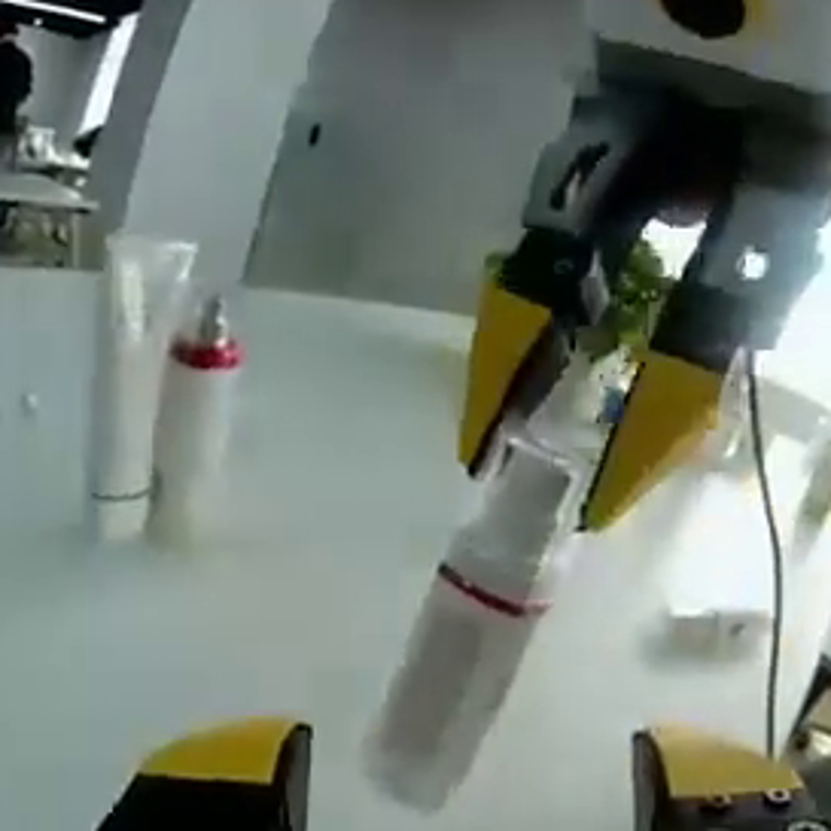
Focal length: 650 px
Q1. Find the true width of the bottle seen at <497, 579>. [cm]
A1. 2.9

